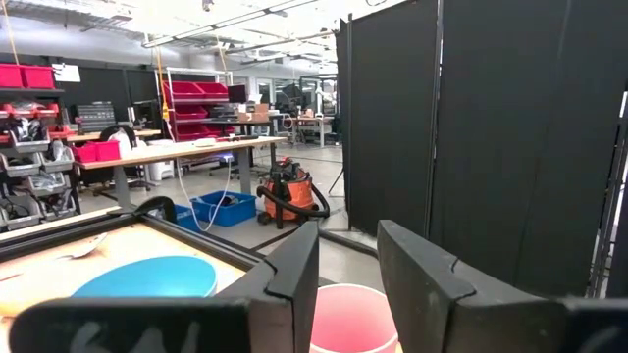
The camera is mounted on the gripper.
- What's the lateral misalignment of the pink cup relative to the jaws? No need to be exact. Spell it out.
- two centimetres to the right
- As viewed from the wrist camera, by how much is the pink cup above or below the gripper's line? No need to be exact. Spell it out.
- fifteen centimetres down
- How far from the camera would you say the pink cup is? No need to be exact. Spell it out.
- twenty-six centimetres
